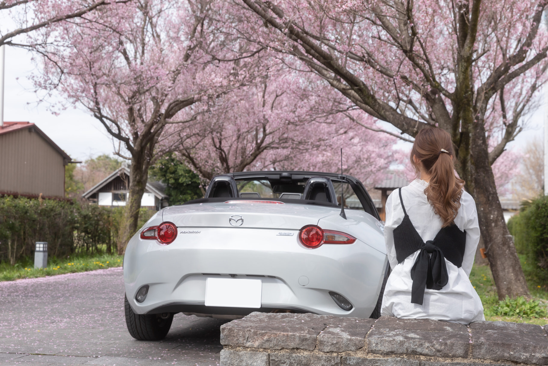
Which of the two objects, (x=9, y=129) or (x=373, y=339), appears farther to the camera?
(x=9, y=129)

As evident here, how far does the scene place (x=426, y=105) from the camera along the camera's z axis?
1082cm

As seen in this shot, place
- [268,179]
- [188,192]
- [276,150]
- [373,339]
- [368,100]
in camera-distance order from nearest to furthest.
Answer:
1. [373,339]
2. [268,179]
3. [368,100]
4. [276,150]
5. [188,192]

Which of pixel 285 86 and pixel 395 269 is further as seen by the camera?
pixel 285 86

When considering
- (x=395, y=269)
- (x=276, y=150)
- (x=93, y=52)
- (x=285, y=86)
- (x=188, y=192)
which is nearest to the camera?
(x=395, y=269)

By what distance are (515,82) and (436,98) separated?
8806 mm

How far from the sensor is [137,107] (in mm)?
17859

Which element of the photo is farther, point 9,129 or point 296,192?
point 9,129

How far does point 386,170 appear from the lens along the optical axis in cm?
4500

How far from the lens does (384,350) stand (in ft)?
6.58

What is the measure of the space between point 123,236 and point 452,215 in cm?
1422

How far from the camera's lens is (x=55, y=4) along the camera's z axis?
38.9 feet

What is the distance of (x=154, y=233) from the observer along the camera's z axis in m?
3.88

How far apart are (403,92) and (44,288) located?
7225mm

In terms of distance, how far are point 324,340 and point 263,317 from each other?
1.40 ft

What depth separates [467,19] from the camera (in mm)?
6758

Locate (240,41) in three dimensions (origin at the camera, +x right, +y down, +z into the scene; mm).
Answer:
(-1102, -4592, 16531)

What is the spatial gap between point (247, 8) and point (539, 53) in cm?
498

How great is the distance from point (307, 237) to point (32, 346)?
2.57m

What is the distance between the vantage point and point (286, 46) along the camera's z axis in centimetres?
789

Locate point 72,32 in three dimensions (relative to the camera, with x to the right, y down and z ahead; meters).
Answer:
(-5.93, -4.44, 15.02)

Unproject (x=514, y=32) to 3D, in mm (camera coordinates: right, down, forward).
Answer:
(5325, -3328, 11250)

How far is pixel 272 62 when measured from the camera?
15078mm
